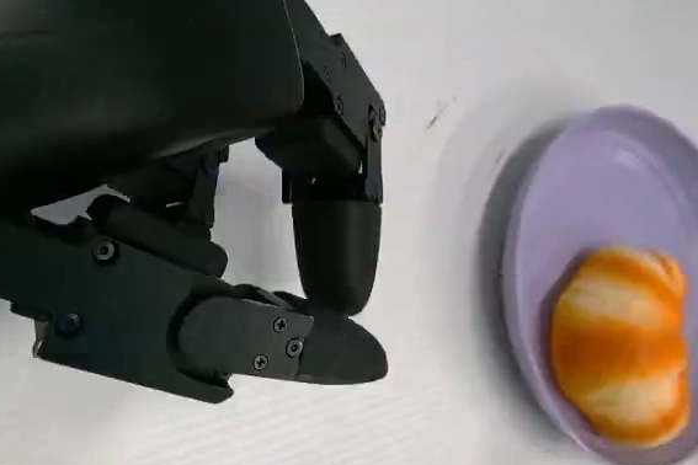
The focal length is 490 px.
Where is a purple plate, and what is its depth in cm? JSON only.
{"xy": [614, 180], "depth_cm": 28.7}
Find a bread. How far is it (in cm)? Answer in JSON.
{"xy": [617, 338], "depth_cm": 23.4}
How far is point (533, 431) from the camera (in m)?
0.26
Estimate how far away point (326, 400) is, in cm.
21.1
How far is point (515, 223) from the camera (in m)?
0.23
